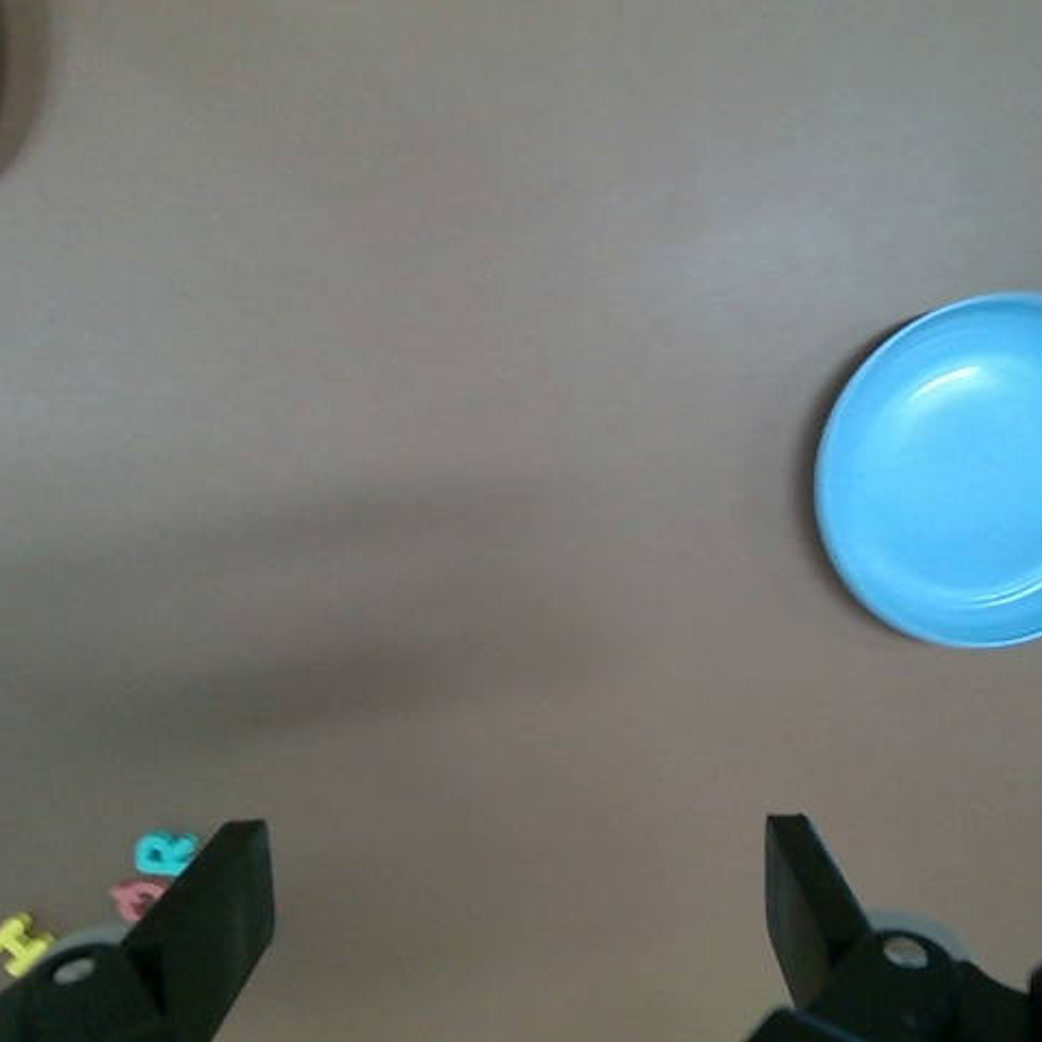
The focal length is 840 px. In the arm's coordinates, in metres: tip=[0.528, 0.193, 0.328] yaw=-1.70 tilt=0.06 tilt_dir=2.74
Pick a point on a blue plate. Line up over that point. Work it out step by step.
Blue plate: pixel (997, 461)
Where the gripper would land: (559, 531)
Offset right in the image: about 0.252 m
Offset up in the image: about 0.037 m
Image right, in the arm's axes = (cos(yaw), sin(yaw)) = (cos(-1.70), sin(-1.70)) = (-0.129, -0.992)
Image up, in the arm's axes = (-sin(yaw), cos(yaw)) = (0.992, -0.129)
Move = offset right * image right + offset up * image up = 0.252 * (-0.129, -0.992) + 0.037 * (0.992, -0.129) = (0.004, -0.255) m
Goal = tip + move = (0.528, 0.193) + (0.004, -0.255) = (0.532, -0.062) m
Distance to move = sqrt(0.004^2 + (-0.255)^2) = 0.255 m
Lined up before the move (within 0.02 m)? 0.255 >= 0.02, so no
